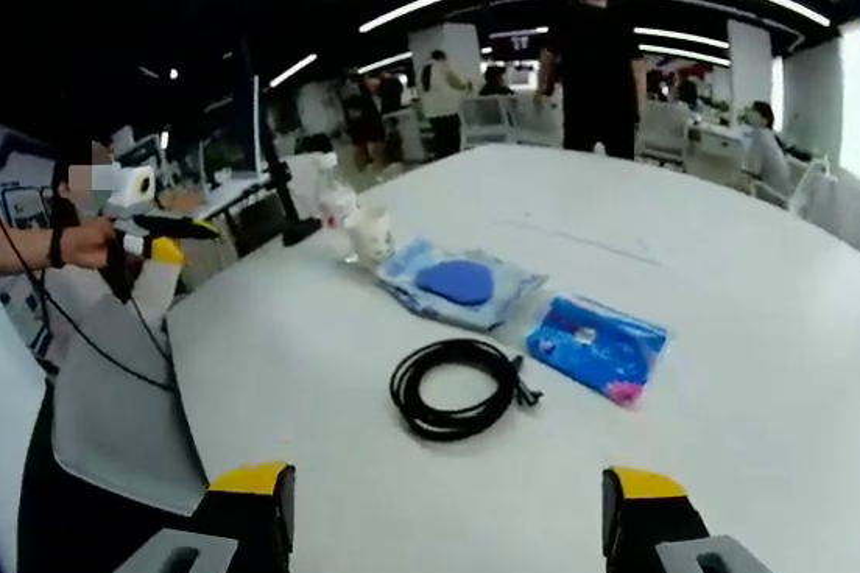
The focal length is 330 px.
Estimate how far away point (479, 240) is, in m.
0.51
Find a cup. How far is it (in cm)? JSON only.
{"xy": [368, 226], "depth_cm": 43.0}
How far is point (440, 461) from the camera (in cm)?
24.1
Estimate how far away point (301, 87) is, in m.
3.71
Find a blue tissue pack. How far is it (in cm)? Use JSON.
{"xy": [603, 348], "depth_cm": 29.2}
